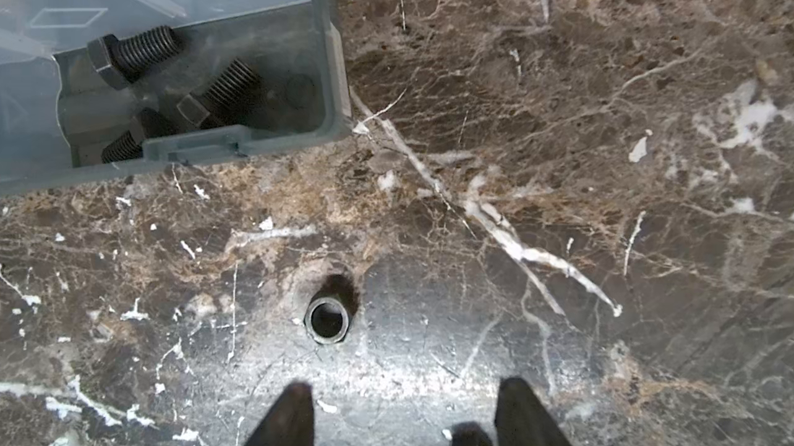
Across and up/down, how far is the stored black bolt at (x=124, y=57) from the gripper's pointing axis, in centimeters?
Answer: left by 12.9 cm, then up by 4.5 cm
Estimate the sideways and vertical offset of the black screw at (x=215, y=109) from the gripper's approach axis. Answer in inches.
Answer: left by 3.4 in, then up by 1.0 in
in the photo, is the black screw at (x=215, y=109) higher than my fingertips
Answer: yes
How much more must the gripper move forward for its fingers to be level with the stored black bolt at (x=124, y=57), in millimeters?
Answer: 126 mm
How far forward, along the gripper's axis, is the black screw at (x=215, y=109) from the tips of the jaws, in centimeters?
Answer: 11.3 cm
